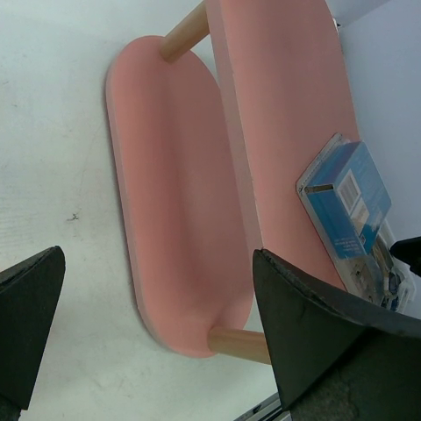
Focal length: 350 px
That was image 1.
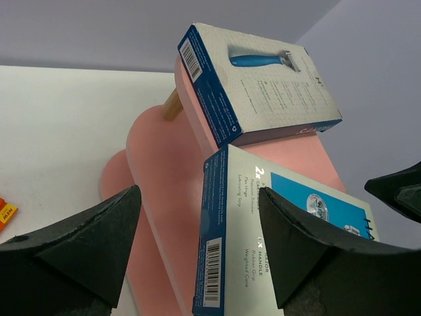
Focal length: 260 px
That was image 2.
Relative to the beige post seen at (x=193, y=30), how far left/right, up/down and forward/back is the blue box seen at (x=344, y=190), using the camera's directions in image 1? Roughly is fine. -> 12 centimetres to the right, 19 centimetres down, 10 centimetres back
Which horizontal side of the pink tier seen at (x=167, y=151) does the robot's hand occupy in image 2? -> Right
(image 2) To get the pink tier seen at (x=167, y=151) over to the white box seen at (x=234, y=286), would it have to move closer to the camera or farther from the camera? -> Closer
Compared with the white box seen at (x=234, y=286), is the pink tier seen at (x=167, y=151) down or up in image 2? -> Up
